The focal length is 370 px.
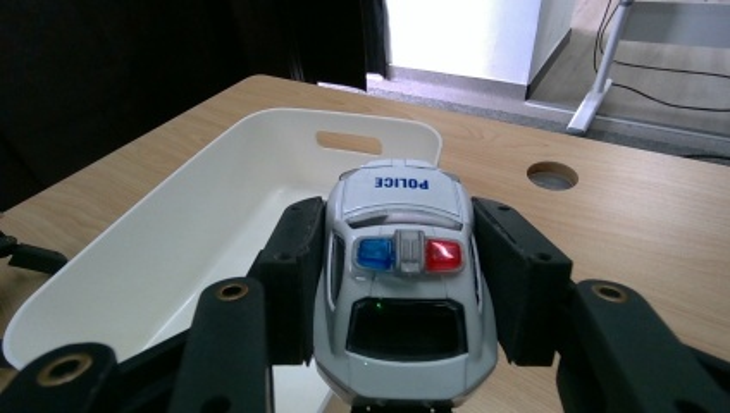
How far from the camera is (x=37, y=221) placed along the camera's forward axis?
1.432 feet

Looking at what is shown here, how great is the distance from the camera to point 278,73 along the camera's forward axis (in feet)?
5.247

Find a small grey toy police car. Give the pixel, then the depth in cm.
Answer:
(400, 284), 8.2 cm

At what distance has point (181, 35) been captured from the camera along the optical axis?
129.2 centimetres

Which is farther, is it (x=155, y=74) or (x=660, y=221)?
(x=155, y=74)

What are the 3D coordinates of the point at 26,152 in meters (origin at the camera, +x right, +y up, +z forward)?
(-0.933, 0.153, 1.027)

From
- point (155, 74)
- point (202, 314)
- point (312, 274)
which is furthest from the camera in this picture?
point (155, 74)

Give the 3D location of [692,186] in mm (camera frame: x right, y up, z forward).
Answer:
(314, 20, 353)

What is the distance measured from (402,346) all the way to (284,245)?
3.3cm

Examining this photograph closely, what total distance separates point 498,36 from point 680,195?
5.075ft

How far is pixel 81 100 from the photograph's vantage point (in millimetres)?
1104

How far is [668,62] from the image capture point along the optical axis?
1.800 meters

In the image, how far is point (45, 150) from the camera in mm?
1062

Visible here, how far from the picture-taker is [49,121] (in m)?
1.051

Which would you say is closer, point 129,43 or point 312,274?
point 312,274

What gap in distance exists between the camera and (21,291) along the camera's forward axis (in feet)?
1.170

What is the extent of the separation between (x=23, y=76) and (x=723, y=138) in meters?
2.319

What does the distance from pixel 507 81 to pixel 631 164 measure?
1518mm
